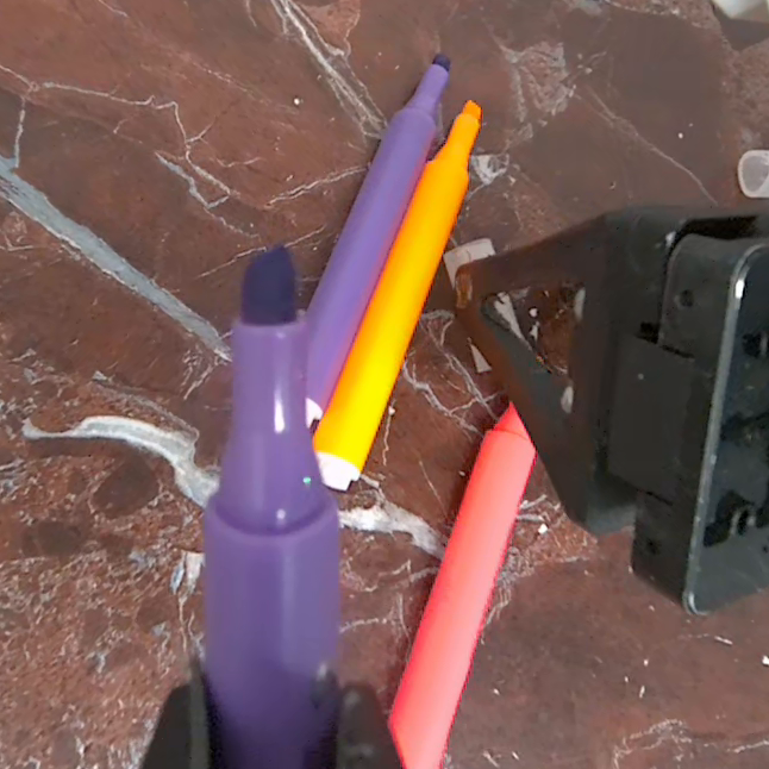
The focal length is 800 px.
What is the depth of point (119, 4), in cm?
25.4
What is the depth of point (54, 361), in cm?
22.3
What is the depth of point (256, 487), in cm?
7.9
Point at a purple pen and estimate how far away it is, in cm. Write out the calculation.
Pixel: (269, 526)
Edges: (205, 621), (338, 621)
Size in pixels = 338 - 205 = 133 px
True size: about 1.3 cm
Distance = focal length * true size / size in pixels = 800 * 1.3 / 133 = 7.8 cm
